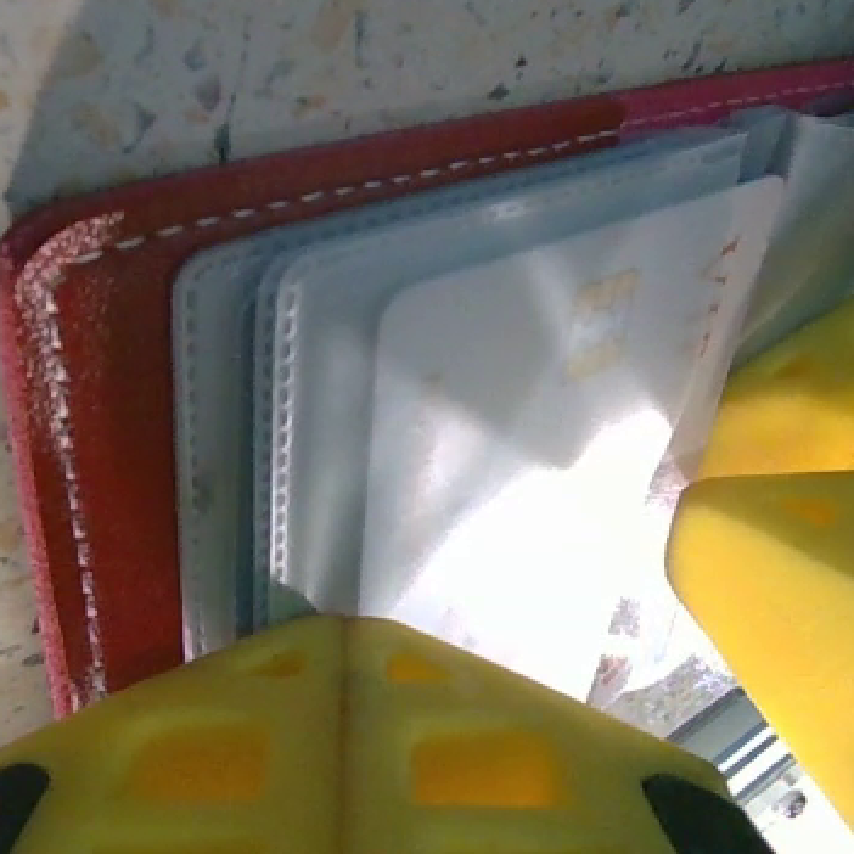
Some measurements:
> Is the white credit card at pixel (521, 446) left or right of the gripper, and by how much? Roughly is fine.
Right: 18 millimetres
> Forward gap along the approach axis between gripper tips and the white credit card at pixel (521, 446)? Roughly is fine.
Roughly 13 millimetres
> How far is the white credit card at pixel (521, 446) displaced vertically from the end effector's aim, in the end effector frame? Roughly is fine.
Up: 18 millimetres
